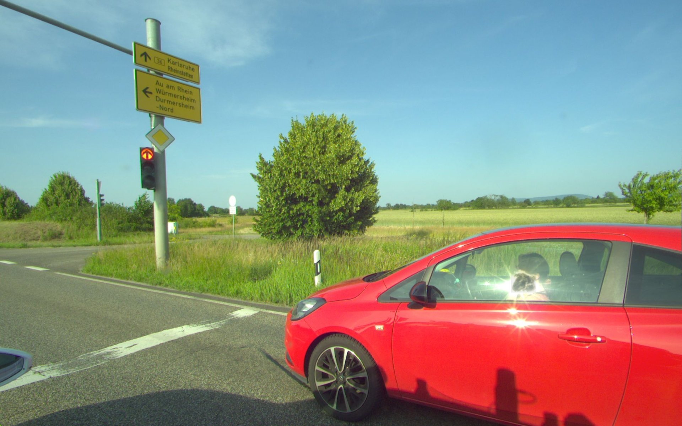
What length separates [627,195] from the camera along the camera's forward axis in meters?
21.7

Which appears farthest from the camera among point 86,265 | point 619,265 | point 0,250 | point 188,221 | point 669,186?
point 188,221

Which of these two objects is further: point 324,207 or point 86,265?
point 324,207

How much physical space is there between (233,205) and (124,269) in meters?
11.2

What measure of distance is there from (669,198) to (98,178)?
1378 inches

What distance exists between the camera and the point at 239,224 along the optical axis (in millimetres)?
66452

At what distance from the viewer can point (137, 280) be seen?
8.95 m

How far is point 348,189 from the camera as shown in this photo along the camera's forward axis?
19.1 metres

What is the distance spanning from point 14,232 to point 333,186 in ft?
80.4

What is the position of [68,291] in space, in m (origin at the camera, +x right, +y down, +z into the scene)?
(-5.96, 1.51, 7.63)

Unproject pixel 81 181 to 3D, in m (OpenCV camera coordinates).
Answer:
(-29.41, -4.14, 39.42)

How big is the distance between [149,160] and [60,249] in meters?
12.5

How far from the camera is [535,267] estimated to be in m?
2.40

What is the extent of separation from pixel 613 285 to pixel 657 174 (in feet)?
81.6

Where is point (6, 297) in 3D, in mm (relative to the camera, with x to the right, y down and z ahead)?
(-6624, 1485, 6894)

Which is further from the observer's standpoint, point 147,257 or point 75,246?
point 75,246

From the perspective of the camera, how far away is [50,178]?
3807 centimetres

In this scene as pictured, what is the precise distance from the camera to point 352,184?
733 inches

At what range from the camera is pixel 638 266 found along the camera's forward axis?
1.89 metres

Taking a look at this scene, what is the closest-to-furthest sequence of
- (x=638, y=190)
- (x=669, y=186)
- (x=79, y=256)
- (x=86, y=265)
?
(x=86, y=265) < (x=79, y=256) < (x=669, y=186) < (x=638, y=190)

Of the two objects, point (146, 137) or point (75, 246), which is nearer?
point (146, 137)

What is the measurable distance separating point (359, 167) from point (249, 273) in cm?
1109

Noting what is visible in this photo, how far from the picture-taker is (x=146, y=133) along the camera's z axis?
990 cm
